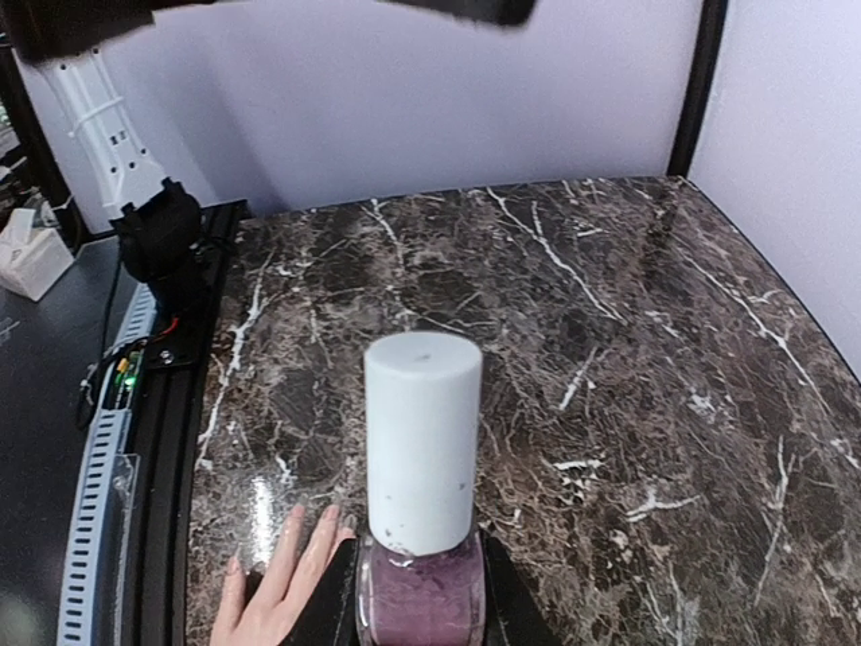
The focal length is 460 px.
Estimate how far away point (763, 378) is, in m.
0.383
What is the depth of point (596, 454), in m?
0.349
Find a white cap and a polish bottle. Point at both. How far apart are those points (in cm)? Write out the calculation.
White cap: pixel (423, 376), depth ≈ 5.4 cm
Polish bottle: pixel (420, 582), depth ≈ 6.3 cm
Gap across the image ≈ 3.3 cm
Depth gap = 6.3 - 5.4 = 0.9 cm
Straight-line distance = √(gap across the image² + depth gap²) = √(3.3² + 0.9²) = 3.4 cm
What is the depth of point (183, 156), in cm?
57.0
